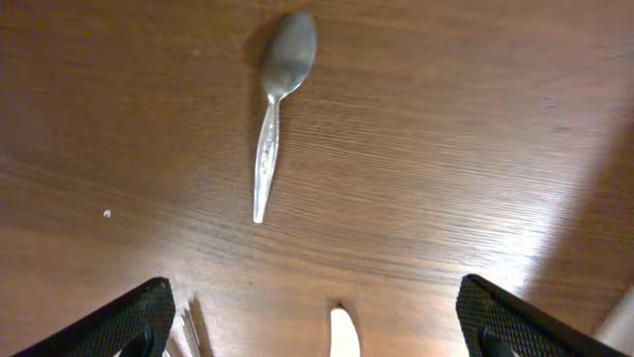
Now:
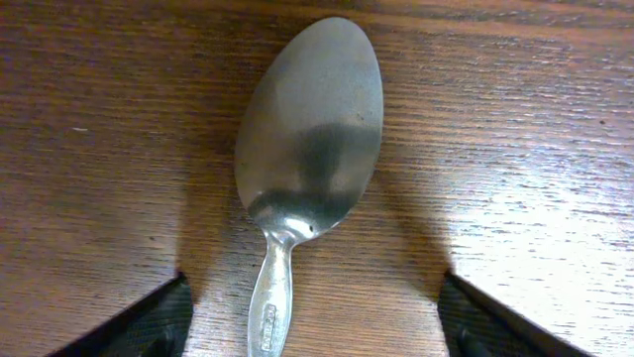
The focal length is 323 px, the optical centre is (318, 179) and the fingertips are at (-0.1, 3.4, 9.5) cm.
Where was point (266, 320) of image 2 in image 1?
[265, 152]
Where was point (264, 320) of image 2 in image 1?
[264, 152]
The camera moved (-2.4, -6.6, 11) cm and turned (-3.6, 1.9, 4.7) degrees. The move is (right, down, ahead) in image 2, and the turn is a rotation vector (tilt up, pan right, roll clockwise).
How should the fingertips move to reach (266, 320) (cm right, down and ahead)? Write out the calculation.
Match in image 1: (265, 152)
Lens distortion: small
Corrected for the turn = (265, 152) rotated by (3.6, -1.9, -4.7) degrees = (251, 136)
Shift in y = 136 - 320 = -184 px
Pixels from centre = 136 - 179 = -43 px
Depth = (focal length * move down - pixels from centre * move ahead) / shift = (323 * (-6.6) - (-43) * 11) / (-184) = (-2131.8 - (-473)) / (-184) = -1658.8 / (-184) = 9.0 cm
Right of the camera = (x - centre x) * depth / focal length = (266 - 318) * 9.0 / 323 = -1.4 cm
Down from the camera = (y - centre y) * depth / focal length = (320 - 179) * 9.0 / 323 = 3.9 cm
From the fingertips = (right, down, depth) - fingertips = (-1.4, 3.9, 9.0) - (-0.1, 3.4, 9.5) = (-1.3, 0.5, -0.5) cm
Is that point where the fingertips would close? yes
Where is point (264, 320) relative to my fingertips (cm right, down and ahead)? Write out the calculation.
Match in image 1: (264, 152)
Lens distortion: small
Corrected for the turn = (264, 152) rotated by (3.6, -1.9, -4.7) degrees = (250, 136)
Shift in y = 136 - 320 = -184 px
Pixels from centre = 136 - 179 = -43 px
Depth = (focal length * move down - pixels from centre * move ahead) / shift = (323 * (-6.6) - (-43) * 11) / (-184) = (-2131.8 - (-473)) / (-184) = -1658.8 / (-184) = 9.0 cm
Right of the camera = (x - centre x) * depth / focal length = (264 - 318) * 9.0 / 323 = -1.5 cm
Down from the camera = (y - centre y) * depth / focal length = (320 - 179) * 9.0 / 323 = 3.9 cm
From the fingertips = (right, down, depth) - fingertips = (-1.5, 3.9, 9.0) - (-0.1, 3.4, 9.5) = (-1.4, 0.5, -0.5) cm
Is that point where the fingertips would close? yes
